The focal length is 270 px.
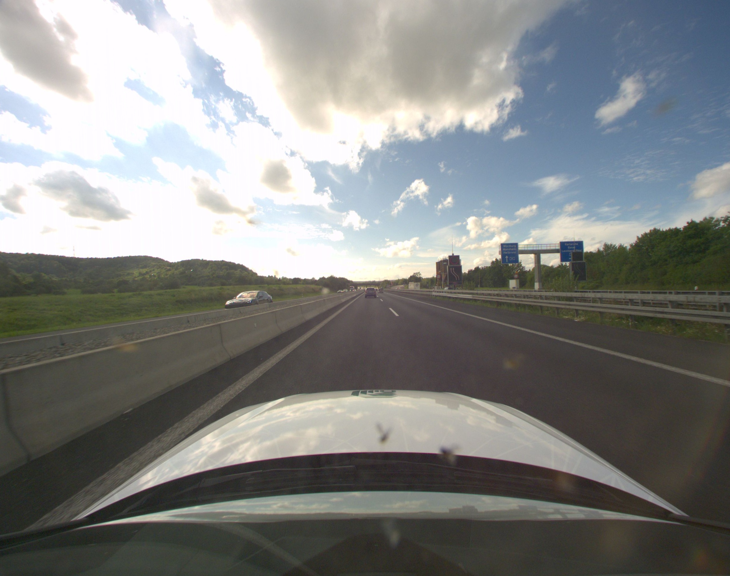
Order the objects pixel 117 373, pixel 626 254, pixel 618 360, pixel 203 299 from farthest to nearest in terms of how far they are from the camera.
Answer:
pixel 626 254 → pixel 203 299 → pixel 618 360 → pixel 117 373

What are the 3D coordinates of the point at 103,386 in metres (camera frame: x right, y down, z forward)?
(-3.25, 1.20, 3.32)

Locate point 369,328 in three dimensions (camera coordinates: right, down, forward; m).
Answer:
(-0.01, 1.59, 10.34)

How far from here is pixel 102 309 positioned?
24104 millimetres

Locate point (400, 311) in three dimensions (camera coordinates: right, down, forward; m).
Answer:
(2.01, 1.60, 17.85)

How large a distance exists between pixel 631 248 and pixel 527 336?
224 feet

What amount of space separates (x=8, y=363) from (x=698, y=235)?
225 feet

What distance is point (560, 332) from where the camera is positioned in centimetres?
876

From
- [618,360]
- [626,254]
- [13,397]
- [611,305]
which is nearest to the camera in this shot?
[13,397]

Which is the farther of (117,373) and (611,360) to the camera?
(611,360)

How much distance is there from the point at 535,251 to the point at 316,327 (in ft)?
156

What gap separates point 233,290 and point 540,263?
57.4m

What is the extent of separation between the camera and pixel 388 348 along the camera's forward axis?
696 centimetres

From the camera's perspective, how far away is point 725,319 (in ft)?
23.4

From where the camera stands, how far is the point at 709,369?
481 cm

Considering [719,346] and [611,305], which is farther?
[611,305]

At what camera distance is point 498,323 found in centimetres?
1102

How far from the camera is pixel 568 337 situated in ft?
25.9

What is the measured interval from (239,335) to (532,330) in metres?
9.12

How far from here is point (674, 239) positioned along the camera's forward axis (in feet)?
147

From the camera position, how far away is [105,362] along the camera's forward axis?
337 centimetres

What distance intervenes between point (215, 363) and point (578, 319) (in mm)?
13980

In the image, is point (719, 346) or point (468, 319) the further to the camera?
point (468, 319)
